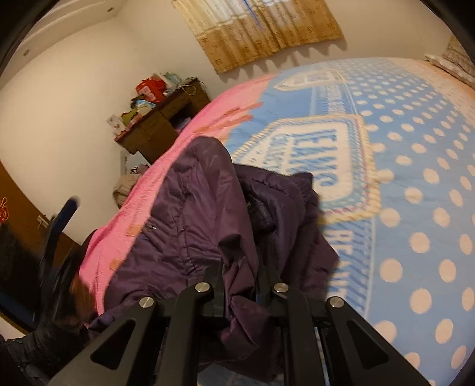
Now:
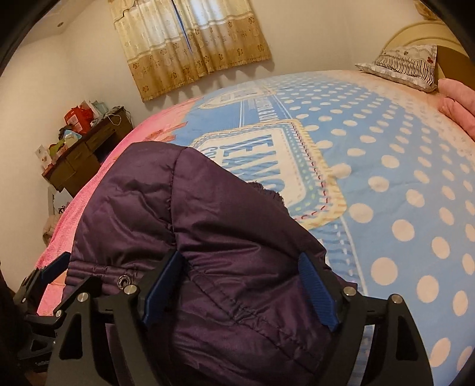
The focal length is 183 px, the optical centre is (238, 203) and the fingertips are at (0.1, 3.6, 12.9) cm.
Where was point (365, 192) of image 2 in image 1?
[399, 201]
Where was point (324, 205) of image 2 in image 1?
[363, 204]
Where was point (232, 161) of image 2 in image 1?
[300, 151]
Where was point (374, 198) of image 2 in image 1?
[405, 208]
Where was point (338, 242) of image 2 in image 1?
[363, 236]
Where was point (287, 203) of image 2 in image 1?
[334, 196]
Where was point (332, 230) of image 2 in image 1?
[363, 225]
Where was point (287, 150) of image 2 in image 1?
[346, 148]
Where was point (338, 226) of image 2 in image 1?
[368, 224]
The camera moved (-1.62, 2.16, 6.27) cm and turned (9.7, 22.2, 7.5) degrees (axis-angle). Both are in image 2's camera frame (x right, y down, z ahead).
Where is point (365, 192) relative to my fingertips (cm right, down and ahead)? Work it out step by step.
Same point in image 1: (399, 201)
Lens distortion: too large to triangulate
Estimated depth: about 17.8 cm
Right of the camera: about 14.9 cm
Down from the camera: about -1.3 cm
From the fingertips = (right, down, depth) - fingertips = (14.9, -1.3, 17.8) - (0.1, 3.6, 12.9) = (14.8, -4.9, 4.9) cm
Between the fingers? no
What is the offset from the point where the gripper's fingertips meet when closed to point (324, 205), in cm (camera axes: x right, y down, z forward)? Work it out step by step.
Same point in image 1: (363, 204)
Lens distortion: too large to triangulate
Estimated depth: about 18.6 cm
Right of the camera: about 9.4 cm
Down from the camera: about 0.2 cm
From the fingertips = (right, down, depth) - fingertips = (9.4, 0.2, 18.6) - (0.1, 3.6, 12.9) = (9.3, -3.4, 5.7) cm
Between the fingers? no
